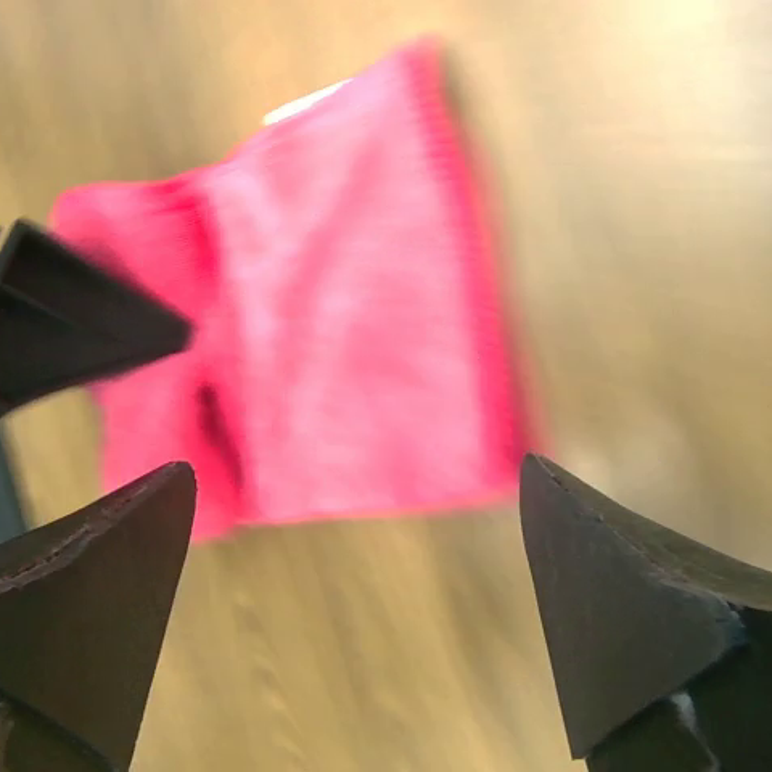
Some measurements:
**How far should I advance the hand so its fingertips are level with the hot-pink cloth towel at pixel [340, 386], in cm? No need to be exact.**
8 cm

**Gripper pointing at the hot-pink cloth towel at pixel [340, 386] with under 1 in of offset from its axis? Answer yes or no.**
no

